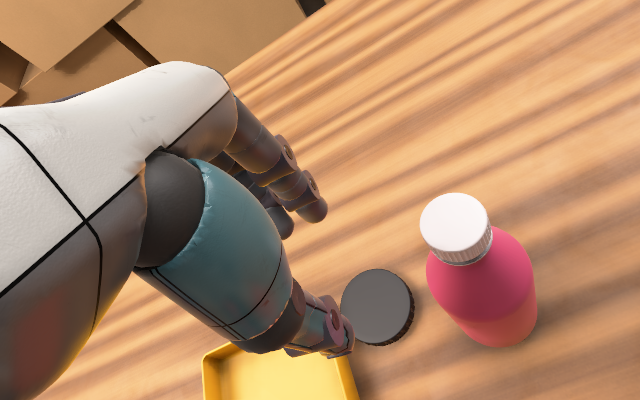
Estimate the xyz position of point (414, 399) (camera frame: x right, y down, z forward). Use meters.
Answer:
(0.075, 0.157, 0.300)

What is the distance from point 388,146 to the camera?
0.426 m

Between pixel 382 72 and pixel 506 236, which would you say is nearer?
pixel 506 236

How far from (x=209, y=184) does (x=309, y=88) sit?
0.468 m

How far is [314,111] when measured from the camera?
0.512 meters

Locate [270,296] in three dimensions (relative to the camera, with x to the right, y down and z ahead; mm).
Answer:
(-15, 30, 117)

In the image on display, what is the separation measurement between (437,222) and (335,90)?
1.225ft

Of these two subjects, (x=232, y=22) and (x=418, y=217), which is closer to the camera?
(x=418, y=217)

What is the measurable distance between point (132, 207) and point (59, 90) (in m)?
2.233

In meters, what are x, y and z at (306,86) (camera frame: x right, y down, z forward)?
(-0.019, -0.163, 0.545)

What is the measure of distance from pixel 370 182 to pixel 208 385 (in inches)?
10.25

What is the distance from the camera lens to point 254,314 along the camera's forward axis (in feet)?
0.378

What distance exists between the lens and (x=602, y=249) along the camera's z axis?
0.942 feet

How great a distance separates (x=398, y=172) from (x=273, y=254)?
31.0cm

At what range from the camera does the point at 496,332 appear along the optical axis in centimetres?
23.8

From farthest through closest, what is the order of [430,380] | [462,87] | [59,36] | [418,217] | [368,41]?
[59,36] → [368,41] → [462,87] → [418,217] → [430,380]

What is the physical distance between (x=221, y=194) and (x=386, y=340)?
26.2 cm

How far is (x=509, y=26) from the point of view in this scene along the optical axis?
1.390ft

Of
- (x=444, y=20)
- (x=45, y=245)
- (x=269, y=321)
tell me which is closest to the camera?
(x=45, y=245)

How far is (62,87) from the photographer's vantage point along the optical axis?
1.855 metres

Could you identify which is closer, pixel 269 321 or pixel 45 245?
pixel 45 245

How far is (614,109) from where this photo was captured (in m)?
0.330

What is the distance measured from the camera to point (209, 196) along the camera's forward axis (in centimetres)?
9.7
